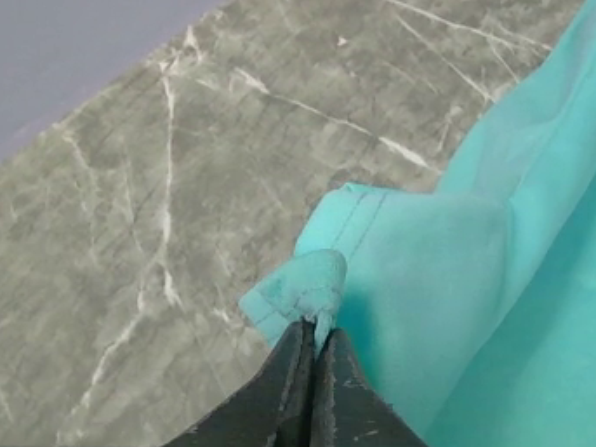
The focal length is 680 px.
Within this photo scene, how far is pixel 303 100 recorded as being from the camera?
1.332ft

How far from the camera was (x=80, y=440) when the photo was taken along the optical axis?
1.031 ft

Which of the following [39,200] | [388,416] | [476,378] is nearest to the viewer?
[388,416]

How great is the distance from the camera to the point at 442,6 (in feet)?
1.404

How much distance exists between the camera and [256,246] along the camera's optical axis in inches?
13.96

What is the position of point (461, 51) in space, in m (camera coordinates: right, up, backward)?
(0.097, 0.102, -0.403)

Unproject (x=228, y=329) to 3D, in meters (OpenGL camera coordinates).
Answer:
(-0.033, -0.052, -0.331)

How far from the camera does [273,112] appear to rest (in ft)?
1.330

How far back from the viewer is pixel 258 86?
16.52 inches

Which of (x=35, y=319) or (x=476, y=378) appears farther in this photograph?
(x=35, y=319)

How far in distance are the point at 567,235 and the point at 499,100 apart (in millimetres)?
98

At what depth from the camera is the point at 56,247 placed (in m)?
0.380

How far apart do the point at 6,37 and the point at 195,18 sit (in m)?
0.121

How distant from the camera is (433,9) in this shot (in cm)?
42.7

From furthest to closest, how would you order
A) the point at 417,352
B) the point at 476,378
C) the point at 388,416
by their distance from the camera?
the point at 476,378
the point at 417,352
the point at 388,416

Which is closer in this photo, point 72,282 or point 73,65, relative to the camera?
point 72,282

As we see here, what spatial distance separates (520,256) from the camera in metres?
0.271

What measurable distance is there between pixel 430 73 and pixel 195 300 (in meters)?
0.187

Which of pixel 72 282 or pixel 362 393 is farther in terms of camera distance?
pixel 72 282

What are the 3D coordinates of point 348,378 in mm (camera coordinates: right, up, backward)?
(8, -25, -109)

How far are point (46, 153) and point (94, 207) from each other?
0.059 metres

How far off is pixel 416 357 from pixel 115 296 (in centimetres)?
19.3

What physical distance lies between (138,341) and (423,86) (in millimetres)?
212
